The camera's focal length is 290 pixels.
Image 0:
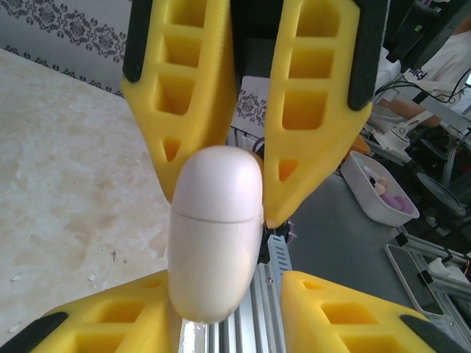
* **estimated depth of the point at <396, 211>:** 0.753 metres
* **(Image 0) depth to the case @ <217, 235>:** 0.064 metres
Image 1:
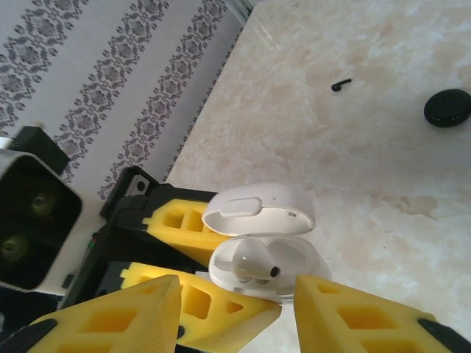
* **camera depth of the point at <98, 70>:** 0.607 metres
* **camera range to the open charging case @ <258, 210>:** 0.099 metres
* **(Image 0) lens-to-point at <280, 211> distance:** 0.078 metres
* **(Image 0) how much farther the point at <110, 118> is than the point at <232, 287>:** 0.495 metres
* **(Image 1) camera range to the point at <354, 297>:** 0.073 metres
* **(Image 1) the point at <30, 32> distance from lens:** 0.519 metres
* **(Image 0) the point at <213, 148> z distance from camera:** 0.071 metres
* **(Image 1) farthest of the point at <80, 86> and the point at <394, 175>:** the point at <80, 86>
